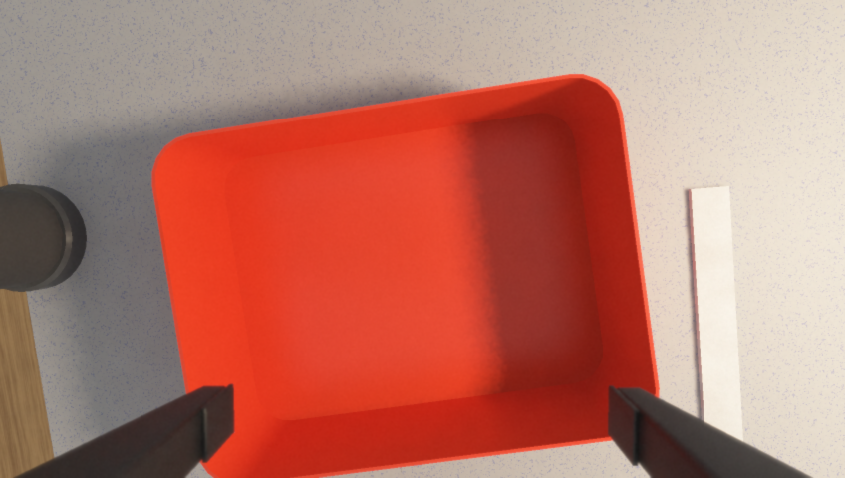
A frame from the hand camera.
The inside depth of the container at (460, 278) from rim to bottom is 10.3 centimetres.
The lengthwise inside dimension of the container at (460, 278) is 29.6 centimetres.
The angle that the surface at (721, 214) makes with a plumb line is 90°.
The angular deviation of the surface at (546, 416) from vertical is 0°.
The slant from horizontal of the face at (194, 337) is 90°.
